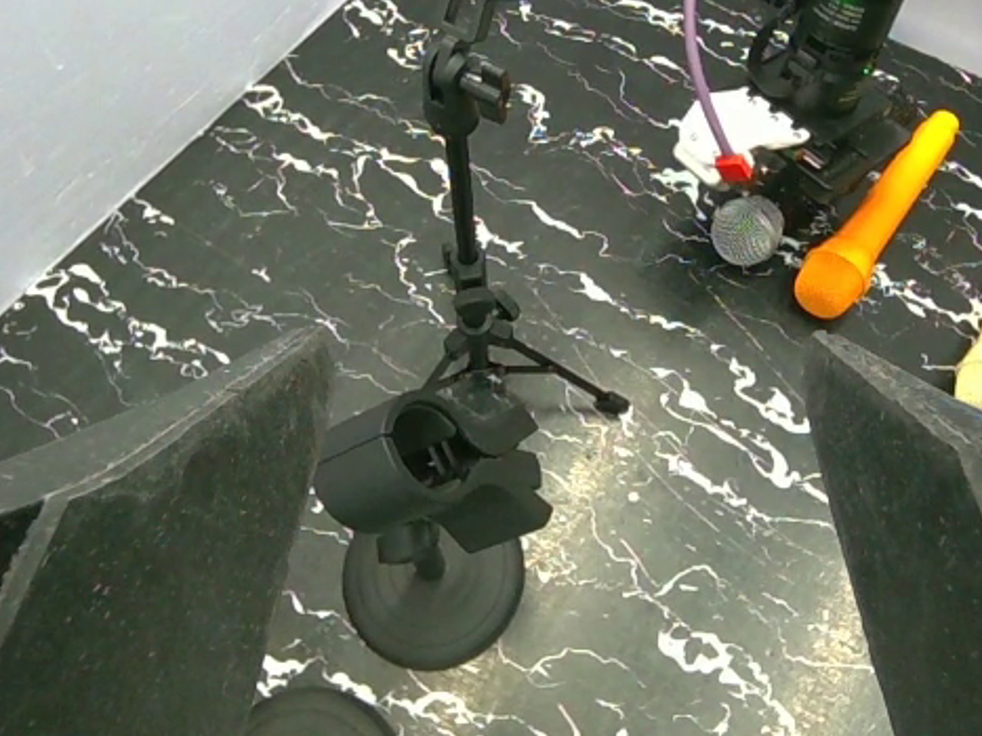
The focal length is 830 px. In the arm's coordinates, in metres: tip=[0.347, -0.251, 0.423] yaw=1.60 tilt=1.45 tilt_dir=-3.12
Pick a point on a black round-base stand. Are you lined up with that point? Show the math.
Black round-base stand: at (432, 602)
Going straight down, the gripper lands at: (533, 654)
Error right in the image ≈ -0.061 m
Error up in the image ≈ 0.025 m
Image right, in the arm's axes = (cos(yaw), sin(yaw)) = (cos(1.60), sin(1.60)) = (-0.029, 1.000)
Image up, in the arm's axes = (-sin(yaw), cos(yaw)) = (-1.000, -0.029)
Move = error right · image right + error up · image up = -0.061 · (-0.029, 1.000) + 0.025 · (-1.000, -0.029) = (-0.023, -0.062) m
Goal = tip + move = (0.347, -0.251) + (-0.023, -0.062) = (0.324, -0.313) m
Distance to move = √((-0.023)² + (-0.062)²) = 0.066 m
Lined up (within 0.02 m)? 0.066 ≥ 0.02, so no
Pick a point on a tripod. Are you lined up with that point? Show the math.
Tripod: at (463, 87)
Going straight down, the gripper lands at: (533, 654)
Error right in the image ≈ -0.036 m
Error up in the image ≈ 0.157 m
Image right, in the arm's axes = (cos(yaw), sin(yaw)) = (cos(1.60), sin(1.60)) = (-0.029, 1.000)
Image up, in the arm's axes = (-sin(yaw), cos(yaw)) = (-1.000, -0.029)
Move = error right · image right + error up · image up = -0.036 · (-0.029, 1.000) + 0.157 · (-1.000, -0.029) = (-0.156, -0.041) m
Goal = tip + move = (0.347, -0.251) + (-0.156, -0.041) = (0.191, -0.292) m
Distance to move = √((-0.156)² + (-0.041)²) = 0.161 m
Lined up (within 0.02 m)? 0.161 ≥ 0.02, so no
